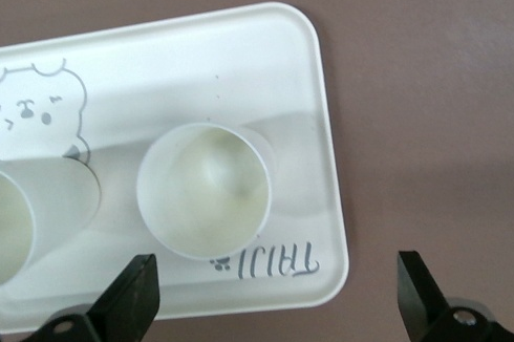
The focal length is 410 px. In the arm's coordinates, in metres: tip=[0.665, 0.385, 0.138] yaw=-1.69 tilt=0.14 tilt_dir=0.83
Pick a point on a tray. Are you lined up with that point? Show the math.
Tray: at (242, 65)
Going straight down, the gripper lands at: (310, 186)
Gap right in the image ≈ -0.048 m
Gap up in the image ≈ 0.090 m
Image right, in the arm's axes = (cos(yaw), sin(yaw)) = (cos(-1.69), sin(-1.69)) = (-0.119, -0.993)
Image up, in the arm's axes = (-sin(yaw), cos(yaw)) = (0.993, -0.119)
Move = gap right · image right + gap up · image up = -0.048 · (-0.119, -0.993) + 0.090 · (0.993, -0.119) = (0.095, 0.037) m
Target = tip + move = (0.665, 0.385) + (0.095, 0.037) = (0.760, 0.422) m
Distance to move = √(0.095² + 0.037²) = 0.102 m
Lined up (within 0.02 m)? 0.102 ≥ 0.02, so no
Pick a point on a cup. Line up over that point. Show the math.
Cup: at (205, 173)
Going straight down, the gripper lands at: (310, 186)
Gap right in the image ≈ -0.079 m
Gap up in the image ≈ 0.010 m
Image right, in the arm's axes = (cos(yaw), sin(yaw)) = (cos(-1.69), sin(-1.69)) = (-0.119, -0.993)
Image up, in the arm's axes = (-sin(yaw), cos(yaw)) = (0.993, -0.119)
Move = gap right · image right + gap up · image up = -0.079 · (-0.119, -0.993) + 0.010 · (0.993, -0.119) = (0.019, 0.077) m
Target = tip + move = (0.665, 0.385) + (0.019, 0.077) = (0.684, 0.462) m
Distance to move = √(0.019² + 0.077²) = 0.079 m
Lined up before moving (within 0.02 m)? 0.079 ≥ 0.02, so no
